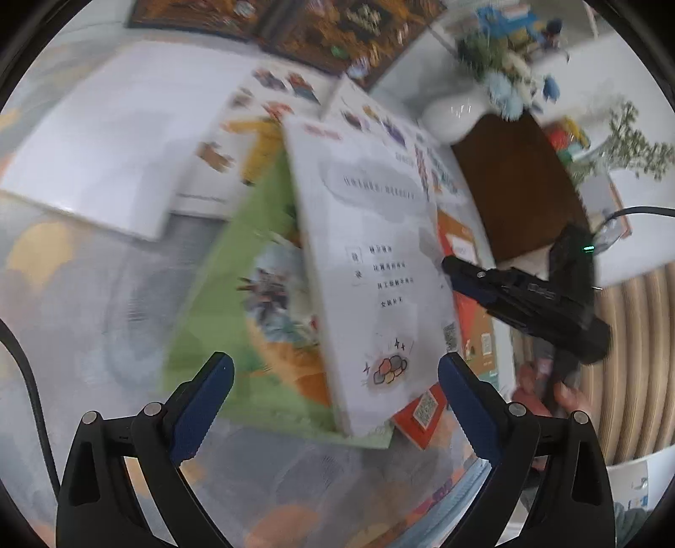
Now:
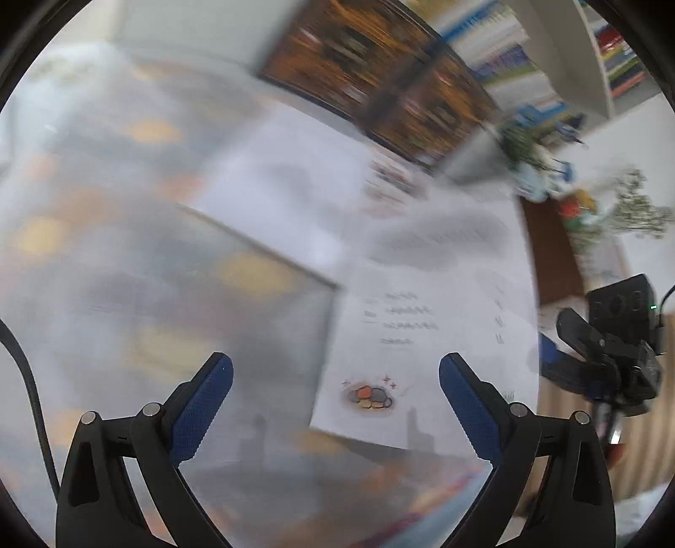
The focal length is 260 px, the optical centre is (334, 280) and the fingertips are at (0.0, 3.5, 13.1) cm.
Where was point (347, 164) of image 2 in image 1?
[222, 83]
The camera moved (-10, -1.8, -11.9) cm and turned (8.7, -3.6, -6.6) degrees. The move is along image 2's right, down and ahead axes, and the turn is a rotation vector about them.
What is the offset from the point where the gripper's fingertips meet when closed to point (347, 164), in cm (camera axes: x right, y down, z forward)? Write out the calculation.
In image 1: (222, 83)
Lens distortion: too large to triangulate
Estimated depth ≈ 31.9 cm
Right of the camera ≈ 1.7 cm
Down from the camera ≈ -15.4 cm
Offset = (right, down, depth) − fingertips = (1.7, -15.4, 31.9) − (0.0, 3.5, 13.1) = (1.7, -18.9, 18.8) cm
Would the fingertips close on that exact spot? no
